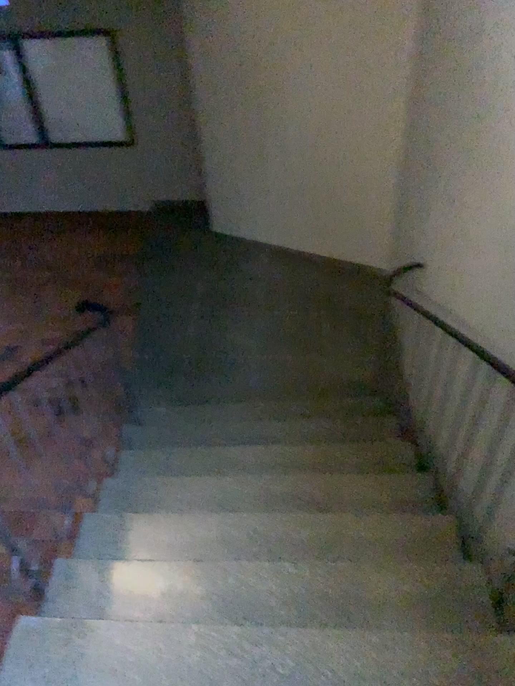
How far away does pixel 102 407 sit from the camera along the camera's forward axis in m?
4.45

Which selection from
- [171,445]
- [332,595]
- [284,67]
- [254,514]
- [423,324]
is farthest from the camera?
[284,67]

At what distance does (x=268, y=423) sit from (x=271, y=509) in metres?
1.08

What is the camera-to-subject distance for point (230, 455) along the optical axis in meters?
3.20

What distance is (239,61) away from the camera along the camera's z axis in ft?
15.9

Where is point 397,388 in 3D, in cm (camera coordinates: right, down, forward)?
(107, 40, 435)

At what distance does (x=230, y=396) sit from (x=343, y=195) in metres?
2.09

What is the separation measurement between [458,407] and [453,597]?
121cm

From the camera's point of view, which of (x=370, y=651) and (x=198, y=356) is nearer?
(x=370, y=651)

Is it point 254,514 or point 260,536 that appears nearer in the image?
point 260,536

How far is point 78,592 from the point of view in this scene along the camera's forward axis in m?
2.09

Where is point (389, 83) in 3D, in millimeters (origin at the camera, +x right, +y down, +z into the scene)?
(993, -1895, 4277)

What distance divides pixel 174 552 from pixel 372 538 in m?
0.82

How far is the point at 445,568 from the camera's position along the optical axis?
2.20m

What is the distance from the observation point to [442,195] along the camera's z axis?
3.68 m

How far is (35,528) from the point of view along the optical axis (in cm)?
376

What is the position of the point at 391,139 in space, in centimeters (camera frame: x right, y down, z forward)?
(107, -156, 453)

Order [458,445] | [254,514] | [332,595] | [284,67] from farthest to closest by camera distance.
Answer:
1. [284,67]
2. [458,445]
3. [254,514]
4. [332,595]

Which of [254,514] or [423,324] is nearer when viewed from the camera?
[254,514]

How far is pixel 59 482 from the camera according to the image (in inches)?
158

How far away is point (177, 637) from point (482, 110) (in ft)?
8.70

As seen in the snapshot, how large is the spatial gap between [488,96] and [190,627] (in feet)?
8.49

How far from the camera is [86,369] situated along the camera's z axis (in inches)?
195
